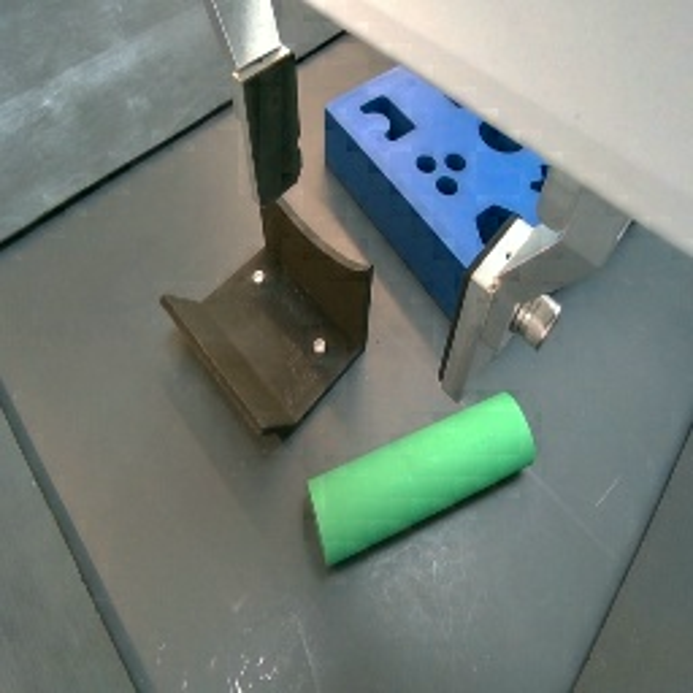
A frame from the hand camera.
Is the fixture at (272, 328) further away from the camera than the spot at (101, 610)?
yes
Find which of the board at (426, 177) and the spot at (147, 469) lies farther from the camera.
the board at (426, 177)
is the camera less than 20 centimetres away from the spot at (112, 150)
no
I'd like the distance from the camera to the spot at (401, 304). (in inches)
14.4 inches
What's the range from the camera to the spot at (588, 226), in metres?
0.083 metres
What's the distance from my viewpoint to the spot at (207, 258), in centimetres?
38.5 centimetres
